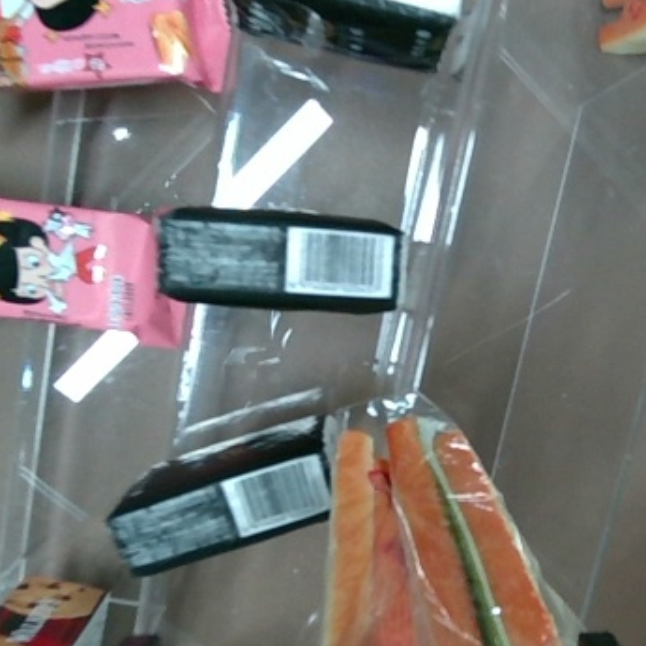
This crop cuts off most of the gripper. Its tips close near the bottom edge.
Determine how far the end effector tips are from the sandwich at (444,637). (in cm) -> Roughly 1.6 cm
